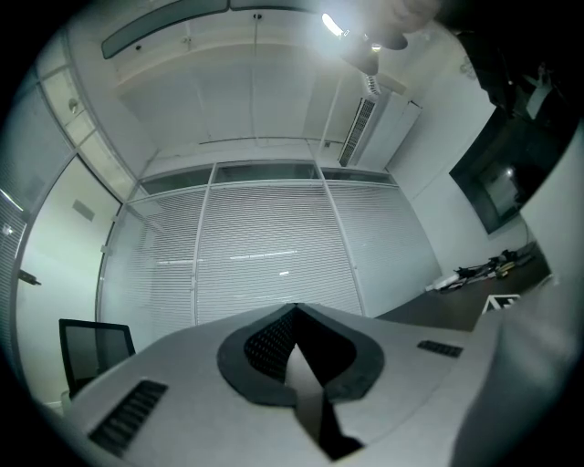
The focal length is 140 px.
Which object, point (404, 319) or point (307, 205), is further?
point (307, 205)

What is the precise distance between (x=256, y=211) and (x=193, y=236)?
23.94 inches

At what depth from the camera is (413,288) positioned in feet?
3.55

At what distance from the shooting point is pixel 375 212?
1.44 m

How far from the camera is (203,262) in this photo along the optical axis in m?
0.96

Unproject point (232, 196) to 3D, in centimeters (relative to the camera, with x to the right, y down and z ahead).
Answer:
(-62.8, -38.5, 127.7)

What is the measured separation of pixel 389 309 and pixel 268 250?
1.17m

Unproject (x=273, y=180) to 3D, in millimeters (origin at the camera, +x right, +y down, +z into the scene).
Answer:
(-238, -597, 1423)

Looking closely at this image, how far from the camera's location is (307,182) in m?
1.49

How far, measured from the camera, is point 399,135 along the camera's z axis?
130.7cm

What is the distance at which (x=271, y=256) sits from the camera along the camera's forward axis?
3.512 feet

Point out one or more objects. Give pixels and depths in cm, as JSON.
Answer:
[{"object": "blinds", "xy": [265, 265], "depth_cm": 103.0}]

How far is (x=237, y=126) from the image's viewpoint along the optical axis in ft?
5.28

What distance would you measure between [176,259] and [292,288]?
3.231 feet

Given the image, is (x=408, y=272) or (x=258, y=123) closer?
(x=408, y=272)

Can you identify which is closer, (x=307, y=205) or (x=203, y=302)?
(x=203, y=302)

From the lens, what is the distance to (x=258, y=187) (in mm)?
1377

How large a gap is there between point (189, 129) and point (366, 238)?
277.3 centimetres
